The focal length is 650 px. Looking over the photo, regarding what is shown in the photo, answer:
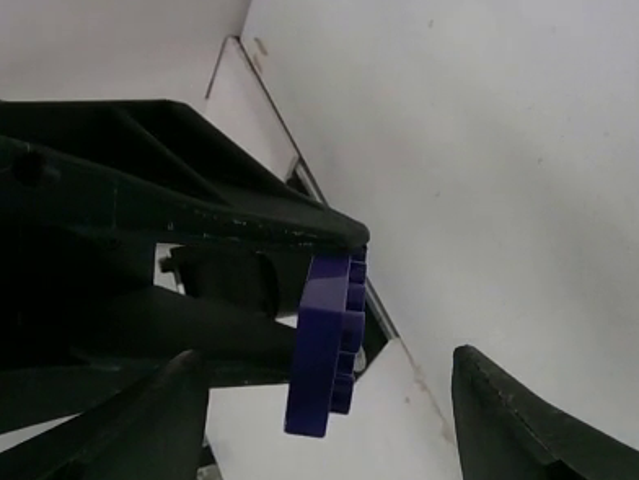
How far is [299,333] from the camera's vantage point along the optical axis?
138 mm

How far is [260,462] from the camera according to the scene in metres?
0.79

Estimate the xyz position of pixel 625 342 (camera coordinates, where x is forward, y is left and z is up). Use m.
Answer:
(0.343, -0.168, -0.056)

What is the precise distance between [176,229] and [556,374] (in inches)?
11.90

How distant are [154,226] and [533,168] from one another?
0.29m

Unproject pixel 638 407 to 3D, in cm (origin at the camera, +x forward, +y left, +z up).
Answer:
(33.9, -17.5, -9.2)

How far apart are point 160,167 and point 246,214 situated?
0.03 m

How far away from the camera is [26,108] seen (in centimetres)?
16.4

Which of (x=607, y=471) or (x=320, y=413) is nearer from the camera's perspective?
(x=607, y=471)

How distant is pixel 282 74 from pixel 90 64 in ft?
0.67

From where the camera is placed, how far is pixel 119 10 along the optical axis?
644mm

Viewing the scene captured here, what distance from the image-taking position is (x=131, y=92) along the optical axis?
2.401 feet

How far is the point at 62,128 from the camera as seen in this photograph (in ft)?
0.57

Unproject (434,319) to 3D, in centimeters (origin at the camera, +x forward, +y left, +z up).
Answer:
(48.0, -8.7, -6.0)

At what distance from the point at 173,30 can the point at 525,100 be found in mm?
429

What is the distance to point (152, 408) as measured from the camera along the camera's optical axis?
0.351 feet

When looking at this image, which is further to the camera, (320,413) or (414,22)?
(414,22)

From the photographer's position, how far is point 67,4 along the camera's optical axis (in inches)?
24.28

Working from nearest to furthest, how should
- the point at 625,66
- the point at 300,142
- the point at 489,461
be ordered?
the point at 489,461
the point at 625,66
the point at 300,142

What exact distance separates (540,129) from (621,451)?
1.058 feet

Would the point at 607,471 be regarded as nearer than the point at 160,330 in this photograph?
Yes

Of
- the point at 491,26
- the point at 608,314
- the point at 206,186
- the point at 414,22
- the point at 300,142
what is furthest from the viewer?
the point at 300,142

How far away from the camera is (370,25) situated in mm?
508
